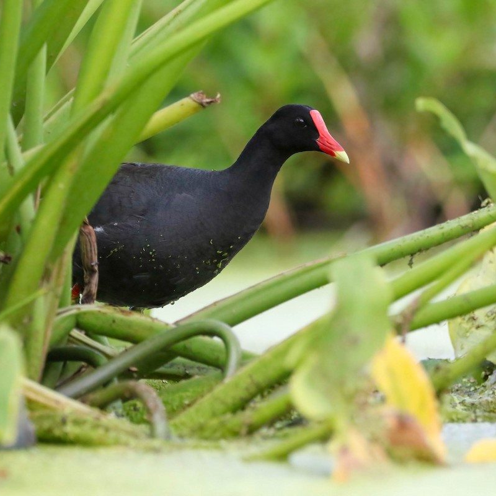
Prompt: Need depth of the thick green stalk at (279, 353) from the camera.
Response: Somewhere near 94cm.

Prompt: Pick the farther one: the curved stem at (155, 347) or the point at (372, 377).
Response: The curved stem at (155, 347) is more distant.

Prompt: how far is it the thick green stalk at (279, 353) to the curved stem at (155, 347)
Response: Roughly 11cm.

